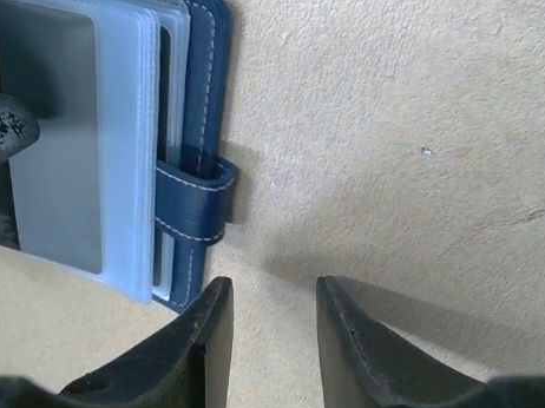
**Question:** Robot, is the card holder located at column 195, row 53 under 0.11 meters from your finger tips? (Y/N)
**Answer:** Y

